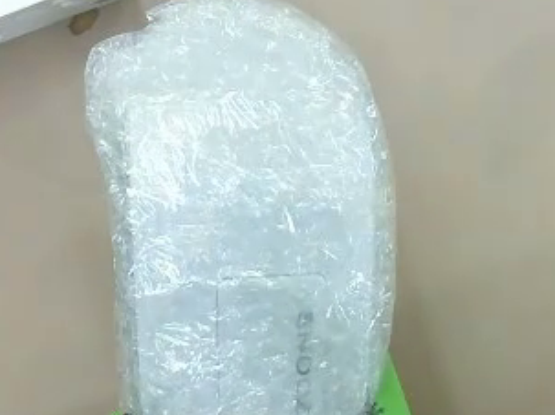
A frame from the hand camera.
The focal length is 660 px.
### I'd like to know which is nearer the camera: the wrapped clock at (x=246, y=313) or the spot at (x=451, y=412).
wrapped clock at (x=246, y=313)

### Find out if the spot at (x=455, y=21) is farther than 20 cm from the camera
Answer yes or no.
yes

